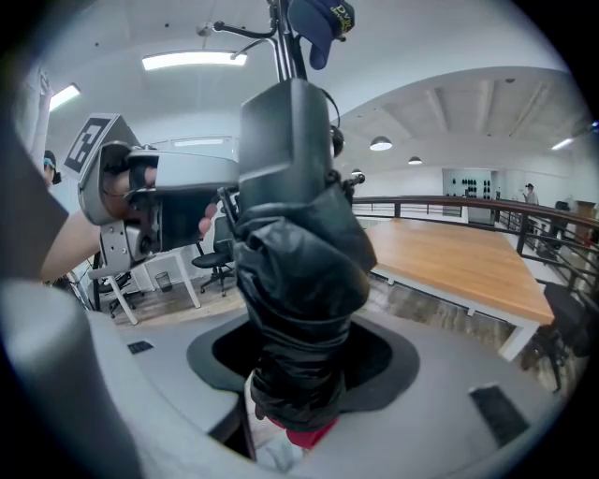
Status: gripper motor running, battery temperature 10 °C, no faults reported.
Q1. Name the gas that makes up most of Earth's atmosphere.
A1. Nitrogen

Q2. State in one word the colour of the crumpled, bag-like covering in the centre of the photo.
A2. Black

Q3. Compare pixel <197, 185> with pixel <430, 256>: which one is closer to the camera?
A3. pixel <197, 185>

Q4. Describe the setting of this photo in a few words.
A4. An indoor office-like space

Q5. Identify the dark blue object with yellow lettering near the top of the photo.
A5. It is a dark blue cap.

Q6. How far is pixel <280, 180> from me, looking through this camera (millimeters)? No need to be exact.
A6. 65mm

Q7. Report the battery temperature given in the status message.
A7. 10 °C

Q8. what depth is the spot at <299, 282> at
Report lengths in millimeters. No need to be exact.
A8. 61mm

